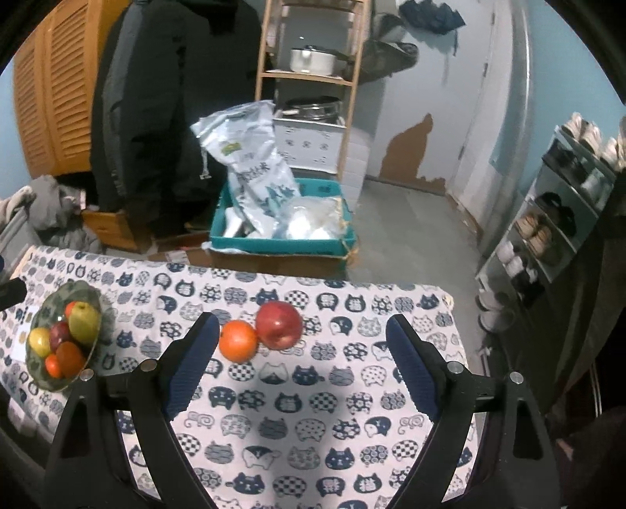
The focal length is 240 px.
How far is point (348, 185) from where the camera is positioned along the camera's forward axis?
1.167 m

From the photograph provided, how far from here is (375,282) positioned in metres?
0.975

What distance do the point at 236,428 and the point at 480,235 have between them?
5.524 feet

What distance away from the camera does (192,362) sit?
8.1cm

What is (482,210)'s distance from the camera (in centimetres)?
130.0

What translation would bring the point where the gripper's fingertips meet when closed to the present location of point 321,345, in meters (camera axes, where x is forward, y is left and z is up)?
(0.244, -0.029, -0.113)

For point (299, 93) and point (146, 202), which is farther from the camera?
point (299, 93)

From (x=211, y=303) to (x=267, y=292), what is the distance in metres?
0.102

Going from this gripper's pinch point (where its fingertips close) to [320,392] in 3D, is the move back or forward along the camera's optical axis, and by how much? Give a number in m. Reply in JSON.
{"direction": "forward", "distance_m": 0.189}

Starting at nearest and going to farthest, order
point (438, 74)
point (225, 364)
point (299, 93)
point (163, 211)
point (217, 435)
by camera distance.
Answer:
point (217, 435) < point (225, 364) < point (163, 211) < point (299, 93) < point (438, 74)

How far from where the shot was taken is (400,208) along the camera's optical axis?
142.3 cm

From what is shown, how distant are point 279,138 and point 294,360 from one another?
24.52 inches

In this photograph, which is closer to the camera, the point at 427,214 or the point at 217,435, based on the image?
the point at 217,435

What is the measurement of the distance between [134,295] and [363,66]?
877mm

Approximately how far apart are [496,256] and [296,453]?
117.0cm

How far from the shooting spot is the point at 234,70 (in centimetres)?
53.1

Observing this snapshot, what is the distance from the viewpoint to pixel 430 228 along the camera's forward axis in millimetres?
1303

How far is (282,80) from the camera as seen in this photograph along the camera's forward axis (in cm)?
79.2

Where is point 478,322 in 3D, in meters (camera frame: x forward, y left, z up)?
(0.848, -0.797, -0.313)

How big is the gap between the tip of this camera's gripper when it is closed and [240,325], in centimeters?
22.4

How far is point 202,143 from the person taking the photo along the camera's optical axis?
475mm

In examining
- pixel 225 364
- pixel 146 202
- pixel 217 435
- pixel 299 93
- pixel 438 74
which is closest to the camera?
pixel 217 435

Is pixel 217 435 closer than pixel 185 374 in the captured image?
No

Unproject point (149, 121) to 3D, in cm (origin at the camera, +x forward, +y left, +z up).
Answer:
(44.1, 37.6, 32.4)

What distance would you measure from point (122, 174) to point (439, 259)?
138.6cm

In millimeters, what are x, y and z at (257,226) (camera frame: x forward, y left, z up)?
(594, 113, 66)

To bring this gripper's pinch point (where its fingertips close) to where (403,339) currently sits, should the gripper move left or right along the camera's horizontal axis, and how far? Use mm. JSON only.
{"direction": "right", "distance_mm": 42}
